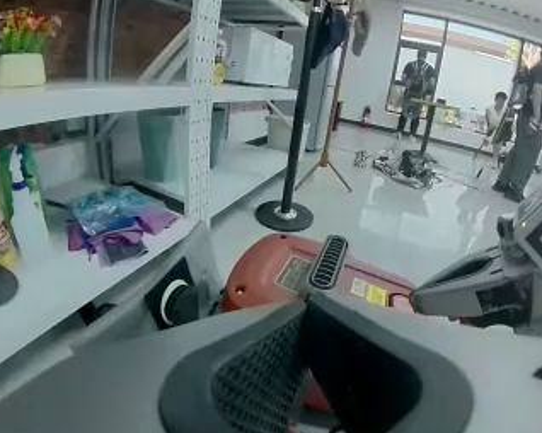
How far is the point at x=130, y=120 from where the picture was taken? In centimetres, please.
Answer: Somewhere near 118.1 cm.
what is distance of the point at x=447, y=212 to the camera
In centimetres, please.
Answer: The camera is 153.8 cm from the point at x=447, y=212.
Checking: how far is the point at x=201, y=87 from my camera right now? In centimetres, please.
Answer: It's 70.0 cm away.
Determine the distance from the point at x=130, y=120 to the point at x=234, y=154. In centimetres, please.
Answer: Around 61.9 cm.
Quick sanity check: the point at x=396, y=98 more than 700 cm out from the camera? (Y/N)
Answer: N
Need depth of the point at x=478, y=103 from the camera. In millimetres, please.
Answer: 3790 mm or so.
